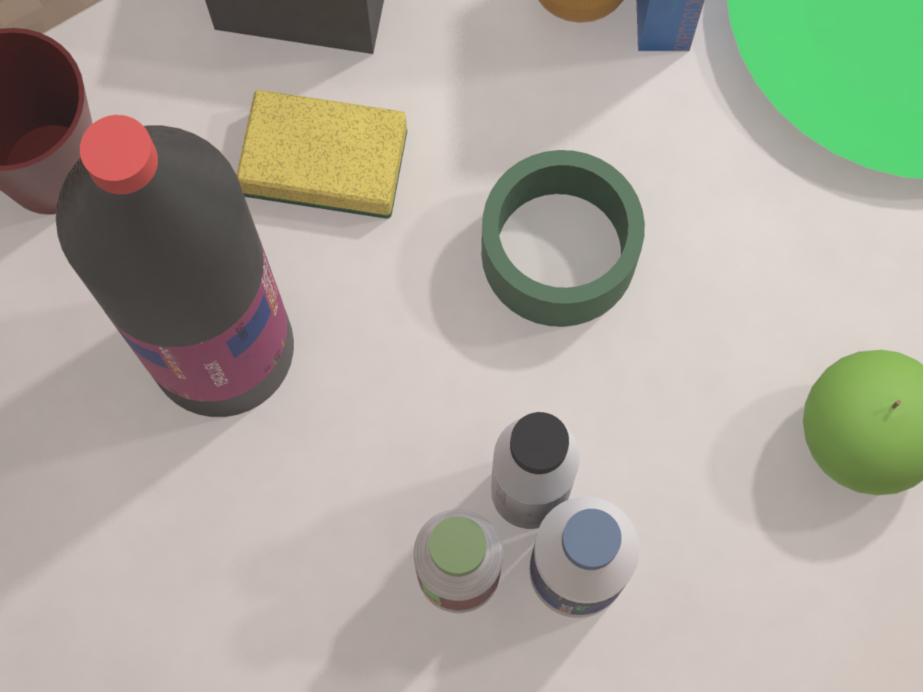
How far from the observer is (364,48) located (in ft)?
3.405

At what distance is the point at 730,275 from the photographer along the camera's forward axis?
39.57 inches

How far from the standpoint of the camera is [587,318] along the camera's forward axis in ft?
3.247

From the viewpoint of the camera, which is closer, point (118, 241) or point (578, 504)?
point (118, 241)

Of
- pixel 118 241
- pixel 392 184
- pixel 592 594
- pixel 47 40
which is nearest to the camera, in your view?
pixel 118 241

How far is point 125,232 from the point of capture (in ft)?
2.385

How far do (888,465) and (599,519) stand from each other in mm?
177

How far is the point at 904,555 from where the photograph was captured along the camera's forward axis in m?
0.959

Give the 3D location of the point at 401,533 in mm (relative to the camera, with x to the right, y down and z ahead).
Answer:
(-35, 110, 963)

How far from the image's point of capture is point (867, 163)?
1001mm

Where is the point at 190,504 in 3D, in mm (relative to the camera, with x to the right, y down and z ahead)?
(-159, 93, 968)

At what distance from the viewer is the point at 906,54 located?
1.040 m

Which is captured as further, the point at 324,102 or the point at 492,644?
the point at 324,102

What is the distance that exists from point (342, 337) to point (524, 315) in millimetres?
110

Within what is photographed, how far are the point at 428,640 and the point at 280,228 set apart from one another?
26.7cm

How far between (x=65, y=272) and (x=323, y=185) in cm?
16.8

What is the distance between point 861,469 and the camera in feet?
2.993

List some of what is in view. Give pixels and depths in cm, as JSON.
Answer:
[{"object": "cup", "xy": [38, 118], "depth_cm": 101.9}, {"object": "sponge", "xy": [322, 154], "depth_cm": 99.7}]
